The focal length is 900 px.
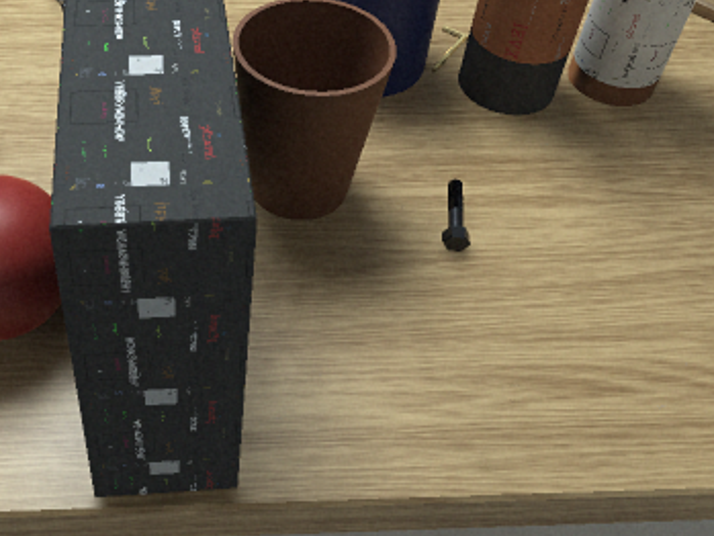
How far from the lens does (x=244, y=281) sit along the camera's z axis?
28.4cm

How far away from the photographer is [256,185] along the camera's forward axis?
19.14 inches

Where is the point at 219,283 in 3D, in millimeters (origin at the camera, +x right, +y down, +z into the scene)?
(-43, 5, 283)

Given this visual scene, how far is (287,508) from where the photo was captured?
39.4 centimetres

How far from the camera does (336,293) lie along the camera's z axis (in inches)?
18.39

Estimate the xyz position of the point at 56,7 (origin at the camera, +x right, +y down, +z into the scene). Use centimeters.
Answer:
(-20.9, -18.1, 59.3)

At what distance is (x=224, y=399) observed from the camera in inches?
13.25

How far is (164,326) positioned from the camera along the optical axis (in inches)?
11.62

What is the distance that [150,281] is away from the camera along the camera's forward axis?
10.86 inches

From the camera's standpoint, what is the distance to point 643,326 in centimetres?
48.1
